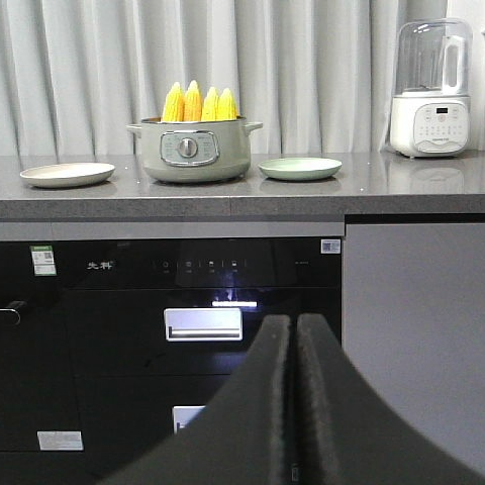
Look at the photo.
Whats the length of the white blender located at column 431, row 91
I need it in inches. Reply in plain English.
=> close to 14.9 inches
the white blender located at column 431, row 91 how wide
I need it in inches. Reply in plain English.
=> Looks like 8.5 inches.
Tell which is farther away: the white blender located at column 431, row 91 or the pale green electric pot located at column 189, row 152. Reply in plain English.
=> I think the white blender.
